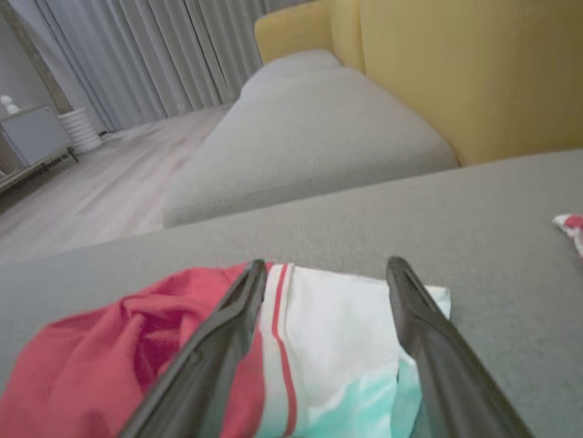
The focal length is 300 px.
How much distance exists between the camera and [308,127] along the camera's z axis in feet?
2.18

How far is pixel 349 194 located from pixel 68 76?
409.7 centimetres

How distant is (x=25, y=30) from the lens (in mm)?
2722

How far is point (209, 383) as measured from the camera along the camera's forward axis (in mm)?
67

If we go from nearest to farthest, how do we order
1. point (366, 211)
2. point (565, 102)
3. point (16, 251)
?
point (366, 211) → point (565, 102) → point (16, 251)

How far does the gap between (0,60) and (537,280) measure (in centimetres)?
377.0

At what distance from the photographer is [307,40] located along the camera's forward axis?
8.260 feet

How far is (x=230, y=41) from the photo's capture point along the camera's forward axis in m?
3.29

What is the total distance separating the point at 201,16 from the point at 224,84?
632 millimetres

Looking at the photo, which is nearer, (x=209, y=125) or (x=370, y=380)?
(x=370, y=380)

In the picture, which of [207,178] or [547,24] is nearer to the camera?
[547,24]

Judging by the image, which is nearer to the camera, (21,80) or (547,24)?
(547,24)

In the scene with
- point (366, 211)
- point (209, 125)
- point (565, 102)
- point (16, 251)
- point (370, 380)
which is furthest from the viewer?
point (209, 125)

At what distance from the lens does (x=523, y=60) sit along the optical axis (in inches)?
15.08

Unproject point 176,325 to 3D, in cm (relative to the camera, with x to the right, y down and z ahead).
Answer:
(-6.6, 6.2, 17.7)

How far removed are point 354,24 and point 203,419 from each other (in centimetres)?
164.3

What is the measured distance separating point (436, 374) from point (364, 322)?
125 mm

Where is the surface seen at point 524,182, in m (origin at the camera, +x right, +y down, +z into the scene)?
(0.237, -0.038, 0.284)

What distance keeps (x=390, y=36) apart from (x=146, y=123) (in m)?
3.45

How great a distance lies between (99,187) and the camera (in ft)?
6.57

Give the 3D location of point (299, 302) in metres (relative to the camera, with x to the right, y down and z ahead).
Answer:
(0.006, 0.060, 0.212)

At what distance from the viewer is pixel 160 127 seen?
10.491 ft

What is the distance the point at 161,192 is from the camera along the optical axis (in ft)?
5.43
